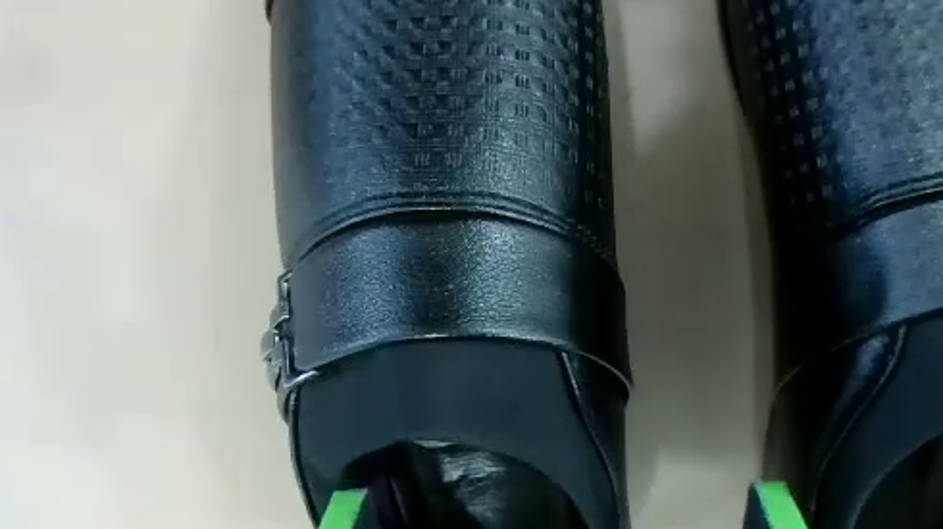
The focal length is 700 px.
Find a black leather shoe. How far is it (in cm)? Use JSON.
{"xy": [447, 337], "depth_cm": 11.5}
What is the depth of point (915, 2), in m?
0.122
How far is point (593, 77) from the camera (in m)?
0.144
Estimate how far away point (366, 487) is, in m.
0.131
